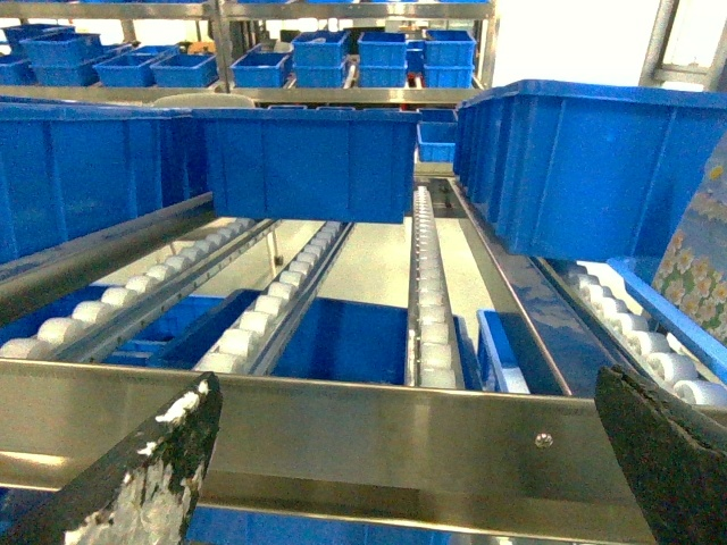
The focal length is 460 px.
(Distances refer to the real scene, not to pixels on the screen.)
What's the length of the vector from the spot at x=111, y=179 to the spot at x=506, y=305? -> About 0.499 m, straight-line.
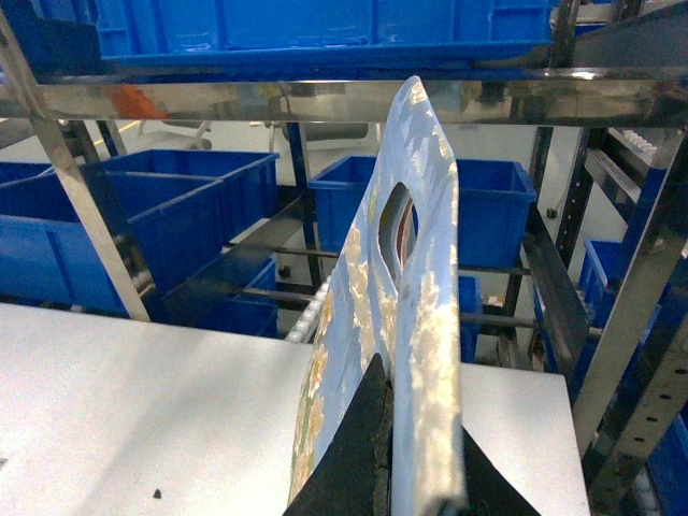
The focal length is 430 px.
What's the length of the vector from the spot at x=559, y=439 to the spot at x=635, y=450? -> About 0.264 m, straight-line.
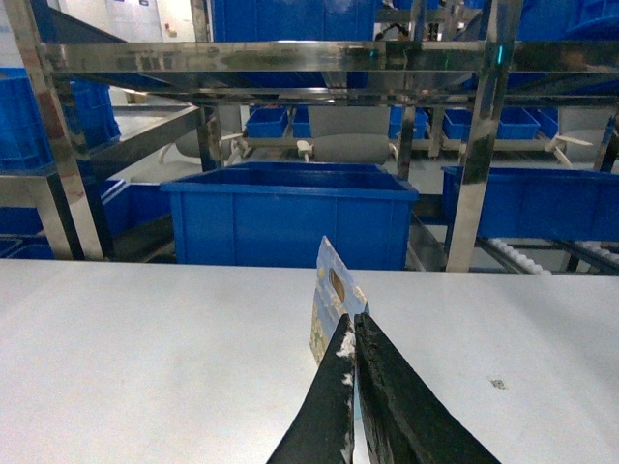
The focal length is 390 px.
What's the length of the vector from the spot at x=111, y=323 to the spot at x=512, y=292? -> About 0.590 m, straight-line.
